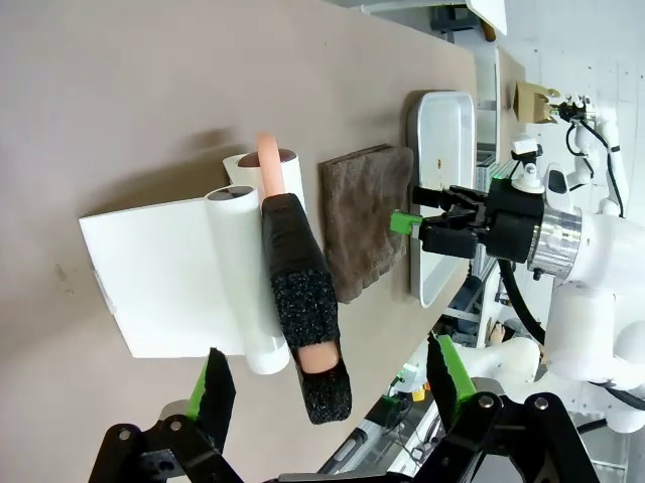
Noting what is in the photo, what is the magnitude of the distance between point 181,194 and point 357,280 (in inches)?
9.53

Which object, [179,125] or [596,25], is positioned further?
[596,25]

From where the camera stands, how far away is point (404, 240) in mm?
535

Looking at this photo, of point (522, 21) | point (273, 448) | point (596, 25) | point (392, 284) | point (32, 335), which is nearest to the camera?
point (32, 335)

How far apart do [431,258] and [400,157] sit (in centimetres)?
29.5

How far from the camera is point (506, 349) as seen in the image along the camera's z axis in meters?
0.877

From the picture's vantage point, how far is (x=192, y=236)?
18.1 centimetres

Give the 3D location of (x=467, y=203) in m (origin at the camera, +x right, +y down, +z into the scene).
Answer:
(0.157, -0.064, 0.393)

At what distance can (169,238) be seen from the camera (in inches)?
7.15

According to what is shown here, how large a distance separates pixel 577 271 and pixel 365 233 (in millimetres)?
244

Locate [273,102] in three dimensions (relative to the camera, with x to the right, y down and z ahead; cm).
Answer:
(-4.7, -13.1, 28.1)

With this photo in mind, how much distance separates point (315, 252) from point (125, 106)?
15.9 centimetres

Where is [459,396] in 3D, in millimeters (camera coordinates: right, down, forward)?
(40, 42, 102)

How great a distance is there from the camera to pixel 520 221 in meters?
0.330

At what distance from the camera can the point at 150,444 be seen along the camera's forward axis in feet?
0.291

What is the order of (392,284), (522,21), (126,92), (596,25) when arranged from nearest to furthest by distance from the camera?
(126,92) → (392,284) → (596,25) → (522,21)

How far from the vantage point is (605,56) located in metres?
2.331

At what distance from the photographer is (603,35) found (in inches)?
88.29

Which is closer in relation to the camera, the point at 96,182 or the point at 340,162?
the point at 96,182

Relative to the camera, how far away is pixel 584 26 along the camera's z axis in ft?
7.663

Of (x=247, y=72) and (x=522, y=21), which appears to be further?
(x=522, y=21)

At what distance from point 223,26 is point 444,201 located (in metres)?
0.318

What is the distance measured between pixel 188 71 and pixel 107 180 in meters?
0.092
